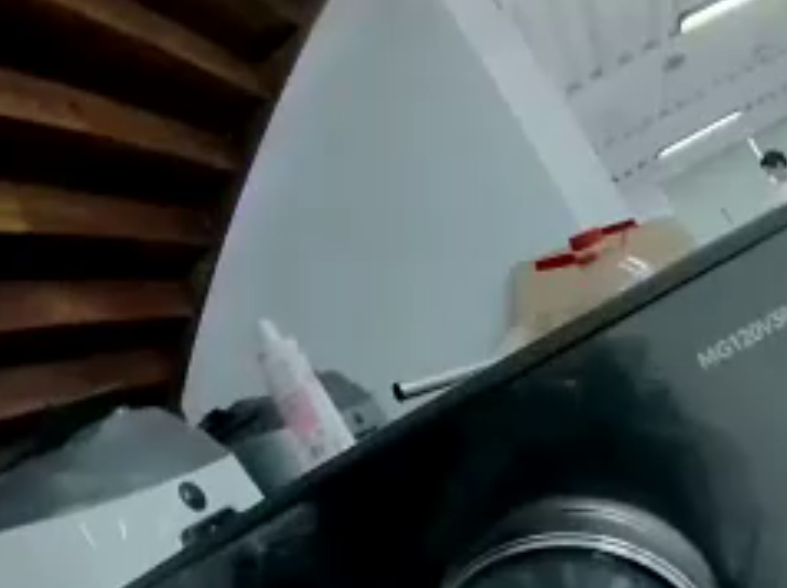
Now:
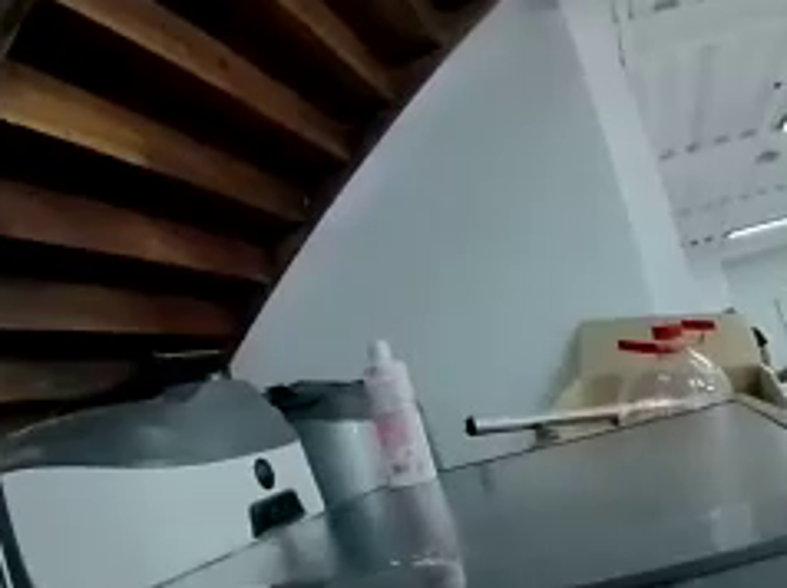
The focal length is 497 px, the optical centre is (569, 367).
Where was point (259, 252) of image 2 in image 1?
[173, 286]
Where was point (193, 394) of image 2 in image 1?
[97, 432]
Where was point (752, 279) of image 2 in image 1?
[693, 194]
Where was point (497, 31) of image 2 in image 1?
out of view
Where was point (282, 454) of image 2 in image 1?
[211, 473]
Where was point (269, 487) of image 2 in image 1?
[202, 508]
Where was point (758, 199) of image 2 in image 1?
[680, 112]
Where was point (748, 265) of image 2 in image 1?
[687, 182]
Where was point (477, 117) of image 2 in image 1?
[354, 88]
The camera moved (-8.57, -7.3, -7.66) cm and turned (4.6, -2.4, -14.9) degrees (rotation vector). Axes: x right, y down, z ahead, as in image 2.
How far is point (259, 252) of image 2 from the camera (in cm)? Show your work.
In image 1: (173, 286)
Lens distortion: too large to triangulate
Estimated depth ≈ 171.9 cm
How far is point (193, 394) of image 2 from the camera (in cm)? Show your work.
In image 1: (97, 432)
Lens distortion: too large to triangulate
Estimated depth ≈ 65.1 cm
